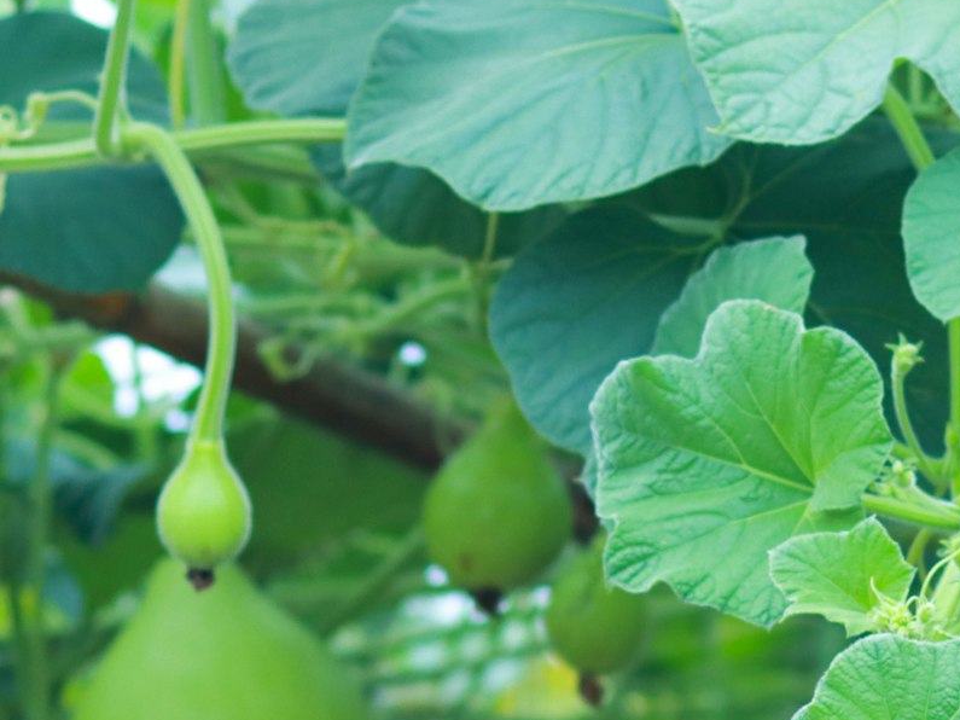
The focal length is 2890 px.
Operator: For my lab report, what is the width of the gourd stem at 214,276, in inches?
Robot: Roughly 0.3 in
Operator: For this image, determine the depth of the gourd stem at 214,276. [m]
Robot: Roughly 1.002 m
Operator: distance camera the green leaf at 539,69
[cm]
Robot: Roughly 103.7 cm
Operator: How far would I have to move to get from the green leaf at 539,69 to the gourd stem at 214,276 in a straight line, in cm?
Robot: Roughly 14.1 cm
